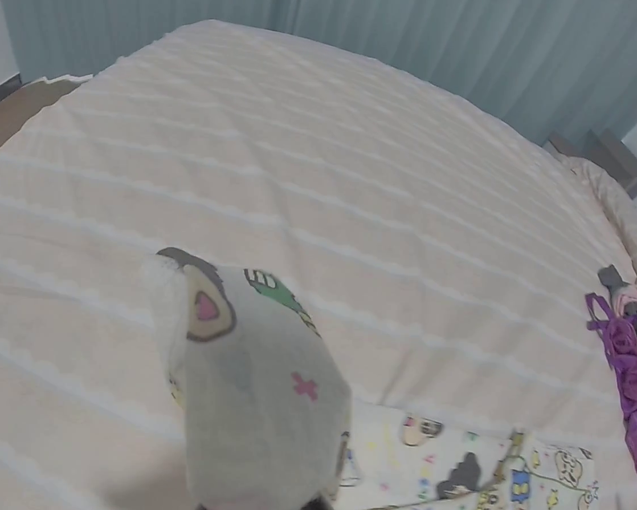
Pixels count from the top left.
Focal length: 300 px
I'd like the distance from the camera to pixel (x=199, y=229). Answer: 29.9 cm.
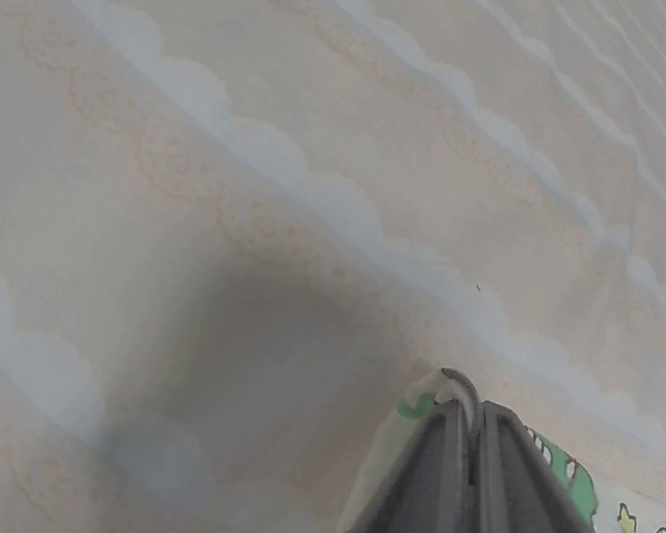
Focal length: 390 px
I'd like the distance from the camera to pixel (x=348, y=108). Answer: 12.2 cm.
